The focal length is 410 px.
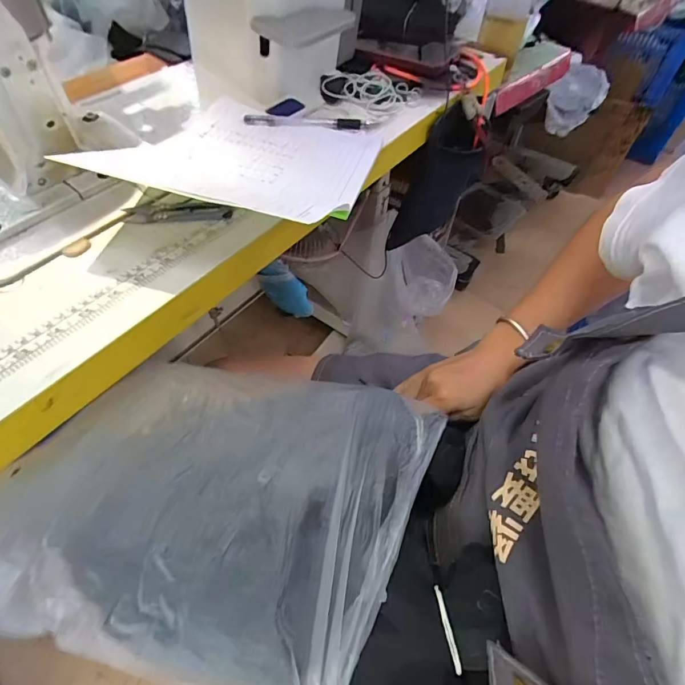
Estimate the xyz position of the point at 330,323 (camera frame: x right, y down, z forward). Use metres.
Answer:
(-0.034, -0.052, 1.149)

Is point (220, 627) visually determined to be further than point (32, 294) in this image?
No

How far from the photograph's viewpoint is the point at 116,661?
0.246 meters

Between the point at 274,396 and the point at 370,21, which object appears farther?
the point at 370,21

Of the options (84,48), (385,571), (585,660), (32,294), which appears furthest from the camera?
(84,48)

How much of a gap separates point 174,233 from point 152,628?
303mm

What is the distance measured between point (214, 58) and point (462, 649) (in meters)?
0.623

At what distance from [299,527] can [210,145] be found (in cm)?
39.9

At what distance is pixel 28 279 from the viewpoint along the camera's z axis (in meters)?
0.338

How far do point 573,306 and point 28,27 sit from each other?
0.493 metres

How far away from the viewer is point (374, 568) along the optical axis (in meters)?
0.276

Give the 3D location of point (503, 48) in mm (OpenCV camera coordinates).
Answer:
(269, -490, 683)

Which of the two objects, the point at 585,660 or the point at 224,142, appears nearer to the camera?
the point at 585,660

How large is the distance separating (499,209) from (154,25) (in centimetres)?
113.0

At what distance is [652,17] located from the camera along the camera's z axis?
1.067 metres

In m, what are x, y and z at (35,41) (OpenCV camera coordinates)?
(-0.231, -0.226, 0.308)

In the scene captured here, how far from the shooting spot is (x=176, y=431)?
0.298 m

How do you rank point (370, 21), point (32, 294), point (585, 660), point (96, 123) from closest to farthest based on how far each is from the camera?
point (585, 660), point (32, 294), point (96, 123), point (370, 21)

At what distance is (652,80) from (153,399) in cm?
175.6

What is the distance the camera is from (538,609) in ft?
0.752

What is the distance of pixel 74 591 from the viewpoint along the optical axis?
23.4 cm

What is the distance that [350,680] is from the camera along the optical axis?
0.252 m

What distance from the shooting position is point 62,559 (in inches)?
9.38
